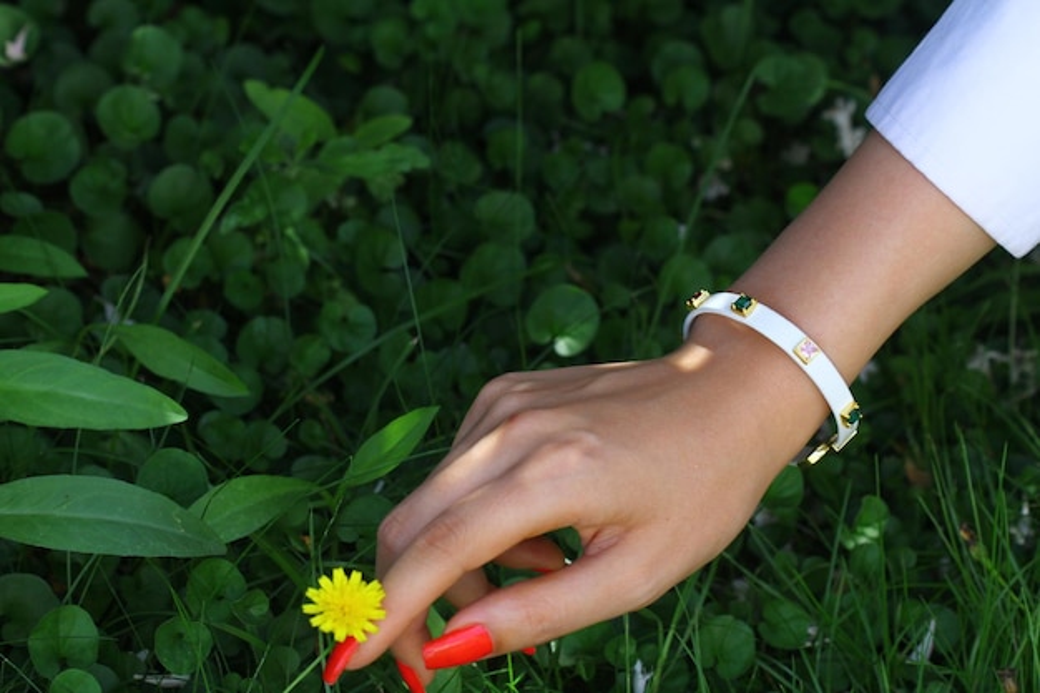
<question>How much does the white bangle bracelet measure along its longest side?</question>
<answer>The longest measurement of the white bangle bracelet is around 0.060 m.</answer>
<question>In the actual world, the white bangle bracelet near (x=793, y=349) is how far from the green leaf near (x=180, y=359)?</question>
<answer>The distance of the white bangle bracelet near (x=793, y=349) from the green leaf near (x=180, y=359) is about 0.234 m.</answer>
